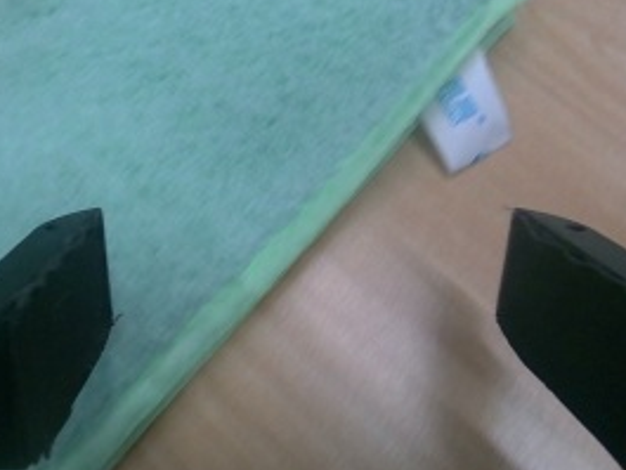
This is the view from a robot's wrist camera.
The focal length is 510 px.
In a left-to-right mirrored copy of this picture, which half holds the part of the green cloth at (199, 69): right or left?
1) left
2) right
2
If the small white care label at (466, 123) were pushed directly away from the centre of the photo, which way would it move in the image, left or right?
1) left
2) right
2
